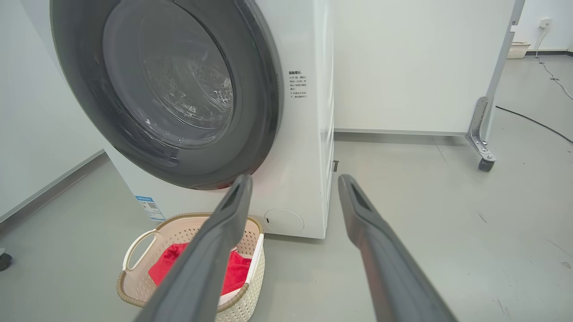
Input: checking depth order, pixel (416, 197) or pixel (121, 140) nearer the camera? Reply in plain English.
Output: Pixel (121, 140), by the look of it.
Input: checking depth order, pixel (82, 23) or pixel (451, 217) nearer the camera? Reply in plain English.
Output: Pixel (82, 23), by the look of it.
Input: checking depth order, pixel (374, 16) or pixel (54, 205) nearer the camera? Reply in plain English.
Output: Pixel (374, 16), by the look of it.
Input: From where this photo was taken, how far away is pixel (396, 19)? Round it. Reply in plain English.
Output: Looks like 72 cm.
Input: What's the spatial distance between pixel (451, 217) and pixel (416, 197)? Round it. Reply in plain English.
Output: It comes to 11 cm.
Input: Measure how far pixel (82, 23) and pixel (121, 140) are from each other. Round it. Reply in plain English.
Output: I'd say 23 cm.
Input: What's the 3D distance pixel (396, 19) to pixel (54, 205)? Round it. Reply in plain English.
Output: Estimated: 151 cm.
